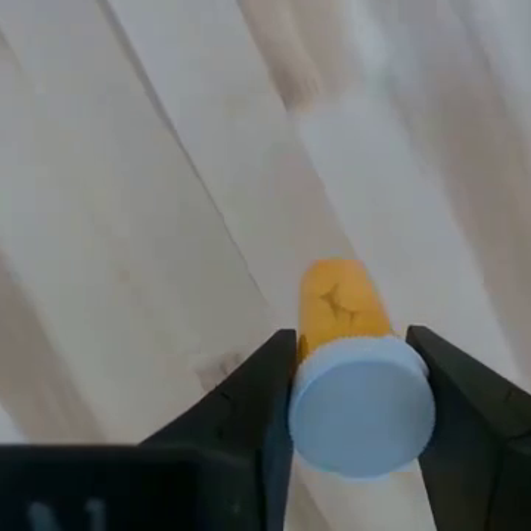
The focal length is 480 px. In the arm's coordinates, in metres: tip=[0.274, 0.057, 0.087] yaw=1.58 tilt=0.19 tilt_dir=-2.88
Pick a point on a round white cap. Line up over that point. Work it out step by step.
Round white cap: pixel (350, 387)
Spot straight below the gripper: (347, 348)
Gap right in the picture ≈ -0.001 m
Gap up in the picture ≈ 0.002 m
Picture right, in the arm's axes = (cos(yaw), sin(yaw)) = (cos(1.58), sin(1.58)) = (-0.009, 1.000)
Picture up, in the arm's axes = (-sin(yaw), cos(yaw)) = (-1.000, -0.009)
Move = gap right × picture right + gap up × picture up = -0.001 × (-0.009, 1.000) + 0.002 × (-1.000, -0.009) = (-0.002, -0.001) m
New position = tip + move = (0.274, 0.057) + (-0.002, -0.001) = (0.272, 0.056) m
Distance to move = √((-0.002)² + (-0.001)²) = 0.002 m
Lined up to begin with (within 0.02 m)? 0.002 < 0.02, so yes
